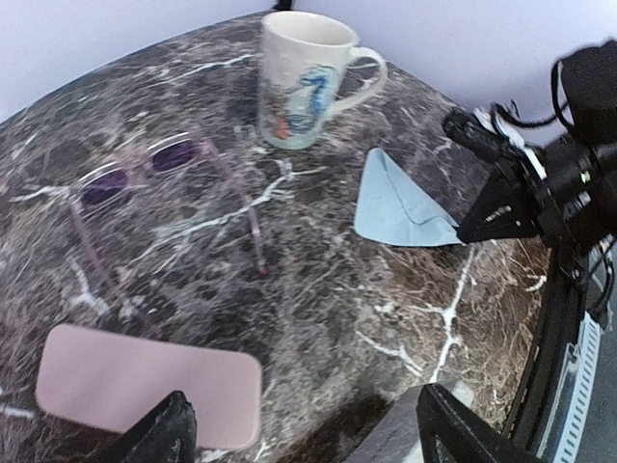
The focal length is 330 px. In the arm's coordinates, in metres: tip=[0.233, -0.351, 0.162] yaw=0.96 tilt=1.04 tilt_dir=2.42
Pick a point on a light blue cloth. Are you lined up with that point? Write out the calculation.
Light blue cloth: pixel (397, 214)
Where the gripper would land, going straight down: (267, 423)
Gap right in the picture ≈ 0.134 m
Gap up in the picture ≈ 0.210 m
Picture right, in the arm's axes = (cos(yaw), sin(yaw)) = (cos(0.96), sin(0.96)) = (0.574, 0.819)
Picture up, in the arm's axes = (-sin(yaw), cos(yaw)) = (-0.819, 0.574)
Move = gap right · picture right + gap up · picture up = 0.134 · (0.574, 0.819) + 0.210 · (-0.819, 0.574) = (-0.095, 0.230) m
Target = tip + move = (0.233, -0.351) + (-0.095, 0.230) = (0.138, -0.121) m
Length of the move = √((-0.095)² + 0.230²) = 0.249 m
Lined up (within 0.02 m)? 0.249 ≥ 0.02, so no
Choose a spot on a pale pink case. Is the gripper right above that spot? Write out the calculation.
Pale pink case: pixel (101, 380)
Where the gripper would land, going straight down: (267, 423)
Gap right in the picture ≈ -0.117 m
Gap up in the picture ≈ 0.013 m
Picture right, in the arm's axes = (cos(yaw), sin(yaw)) = (cos(0.96), sin(0.96)) = (0.574, 0.819)
Picture up, in the arm's axes = (-sin(yaw), cos(yaw)) = (-0.819, 0.574)
Move = gap right · picture right + gap up · picture up = -0.117 · (0.574, 0.819) + 0.013 · (-0.819, 0.574) = (-0.078, -0.088) m
Target = tip + move = (0.233, -0.351) + (-0.078, -0.088) = (0.155, -0.439) m
Length of the move = √((-0.078)² + (-0.088)²) = 0.118 m
Lined up (within 0.02 m)? 0.118 ≥ 0.02, so no
